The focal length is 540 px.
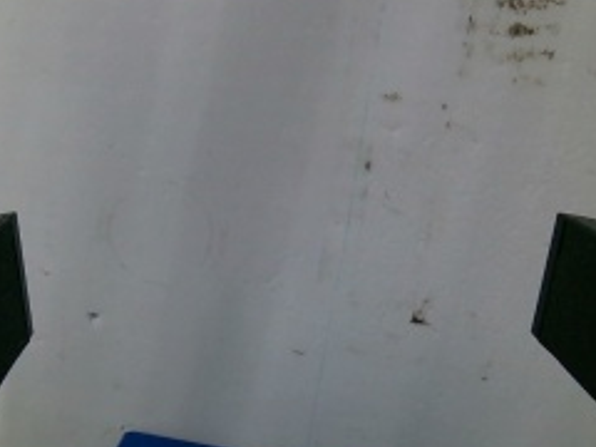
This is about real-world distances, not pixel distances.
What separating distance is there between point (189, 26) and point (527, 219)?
0.573 ft

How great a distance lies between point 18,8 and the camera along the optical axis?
232 mm

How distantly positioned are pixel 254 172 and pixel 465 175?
94mm

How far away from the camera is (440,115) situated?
247 mm

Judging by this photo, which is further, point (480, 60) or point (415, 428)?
point (415, 428)

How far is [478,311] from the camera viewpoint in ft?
0.853

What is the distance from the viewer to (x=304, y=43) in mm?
240

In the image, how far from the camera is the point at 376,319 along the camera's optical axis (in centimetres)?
25.8

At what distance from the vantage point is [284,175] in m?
0.248

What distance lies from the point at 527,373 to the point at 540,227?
6.9 cm

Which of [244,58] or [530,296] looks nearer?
[244,58]

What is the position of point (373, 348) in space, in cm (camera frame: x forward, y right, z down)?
(26.0, 3.5, 5.9)

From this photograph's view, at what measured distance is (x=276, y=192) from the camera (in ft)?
0.815

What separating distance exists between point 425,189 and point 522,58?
69 millimetres

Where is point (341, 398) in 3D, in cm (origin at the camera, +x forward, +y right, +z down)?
(26.3, 2.0, 8.4)

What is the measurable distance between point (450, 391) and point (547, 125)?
0.129m

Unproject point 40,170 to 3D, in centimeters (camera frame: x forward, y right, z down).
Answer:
(24.2, -12.2, -2.5)

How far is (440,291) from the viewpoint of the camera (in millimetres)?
258

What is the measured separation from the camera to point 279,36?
0.239m

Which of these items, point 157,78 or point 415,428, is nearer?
point 157,78
